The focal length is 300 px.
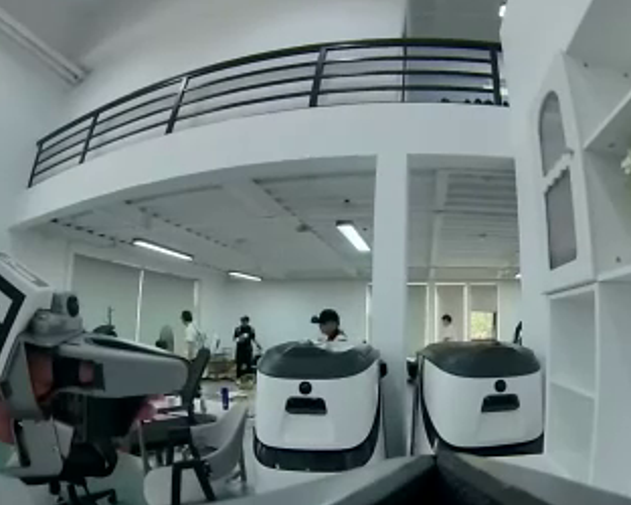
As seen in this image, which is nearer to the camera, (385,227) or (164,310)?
(385,227)

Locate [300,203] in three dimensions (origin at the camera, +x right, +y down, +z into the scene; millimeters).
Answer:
(-173, -542, 3544)

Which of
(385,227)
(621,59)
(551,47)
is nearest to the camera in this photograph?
(621,59)

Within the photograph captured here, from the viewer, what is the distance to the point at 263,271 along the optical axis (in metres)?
5.81

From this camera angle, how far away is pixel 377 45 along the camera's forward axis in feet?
8.45

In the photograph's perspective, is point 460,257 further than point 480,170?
Yes

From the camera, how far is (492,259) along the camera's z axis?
13.211 feet

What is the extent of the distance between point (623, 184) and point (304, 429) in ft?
4.36

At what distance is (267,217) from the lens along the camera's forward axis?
392.5 cm

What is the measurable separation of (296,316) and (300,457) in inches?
185.37

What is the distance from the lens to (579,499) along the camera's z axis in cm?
3.7

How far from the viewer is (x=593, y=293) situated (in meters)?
0.47

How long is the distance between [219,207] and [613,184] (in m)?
3.75

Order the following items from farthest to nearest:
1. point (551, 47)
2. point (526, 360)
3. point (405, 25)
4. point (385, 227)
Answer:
point (405, 25)
point (385, 227)
point (551, 47)
point (526, 360)

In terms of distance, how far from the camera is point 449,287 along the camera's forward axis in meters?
4.53

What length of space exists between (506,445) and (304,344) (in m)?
0.94

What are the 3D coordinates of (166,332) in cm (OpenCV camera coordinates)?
(-313.2, 151.3, 642.5)

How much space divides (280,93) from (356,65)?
0.72 meters

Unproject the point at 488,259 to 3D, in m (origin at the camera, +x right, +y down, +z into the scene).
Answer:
(2.511, 0.038, 4.048)

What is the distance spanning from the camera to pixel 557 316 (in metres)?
0.65

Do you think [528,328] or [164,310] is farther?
[164,310]

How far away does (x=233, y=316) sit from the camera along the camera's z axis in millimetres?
6204

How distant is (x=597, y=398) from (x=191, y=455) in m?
1.85
